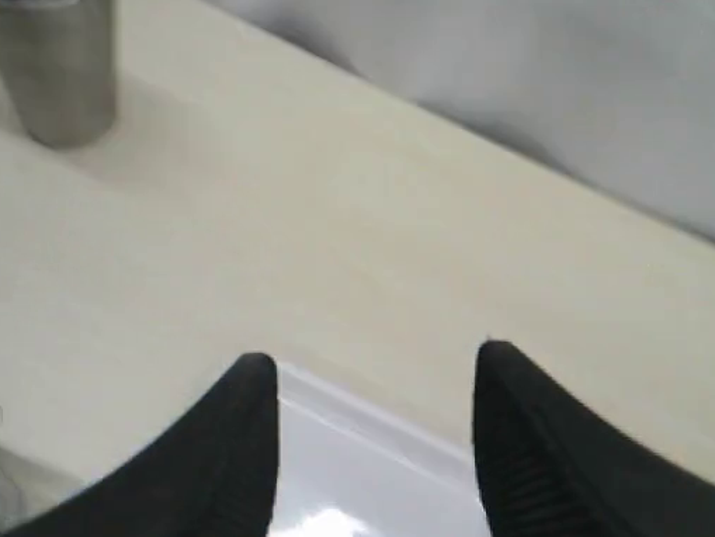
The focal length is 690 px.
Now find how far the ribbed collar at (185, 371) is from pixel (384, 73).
I can't tell, because I don't see any ribbed collar.
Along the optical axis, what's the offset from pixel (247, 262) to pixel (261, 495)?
About -14.2 inches.
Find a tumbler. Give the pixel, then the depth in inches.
(42, 41), 14.6 inches
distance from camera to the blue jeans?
I don't see any blue jeans in this image.
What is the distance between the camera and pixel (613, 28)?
16.9 inches or so.
